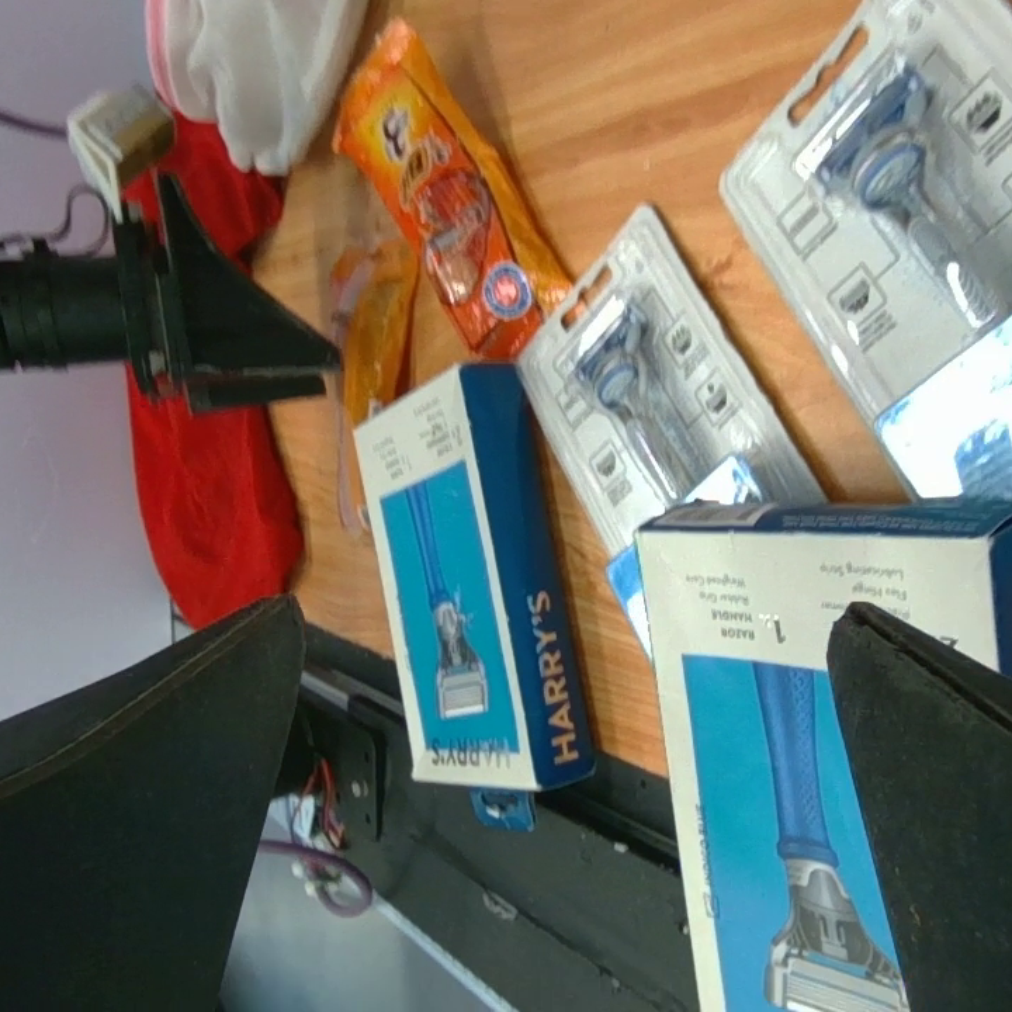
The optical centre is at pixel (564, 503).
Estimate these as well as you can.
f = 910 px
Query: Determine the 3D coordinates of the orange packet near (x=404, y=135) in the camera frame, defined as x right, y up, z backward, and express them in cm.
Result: -7.6, 17.3, -42.6
